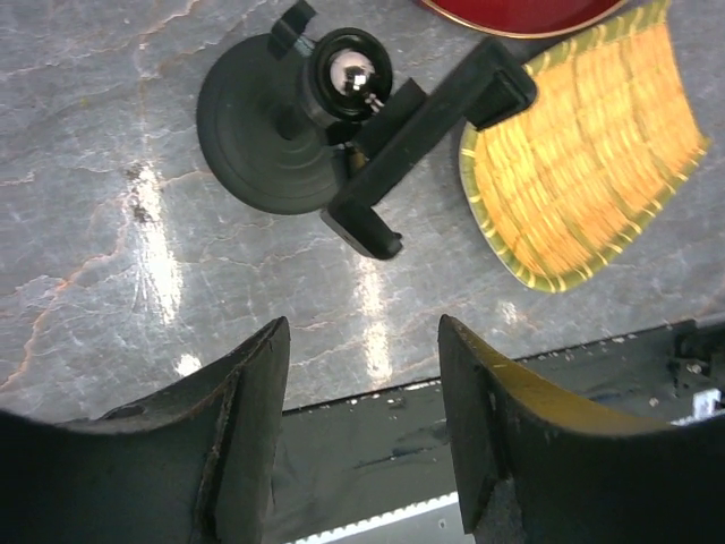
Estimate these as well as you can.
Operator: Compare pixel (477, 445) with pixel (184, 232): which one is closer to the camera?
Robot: Pixel (477, 445)
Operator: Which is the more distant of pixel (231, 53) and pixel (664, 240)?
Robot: Pixel (664, 240)
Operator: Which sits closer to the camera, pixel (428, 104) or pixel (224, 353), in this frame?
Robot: Pixel (428, 104)
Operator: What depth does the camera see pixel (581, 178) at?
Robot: Around 0.361 metres
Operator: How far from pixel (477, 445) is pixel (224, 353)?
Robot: Around 0.253 metres
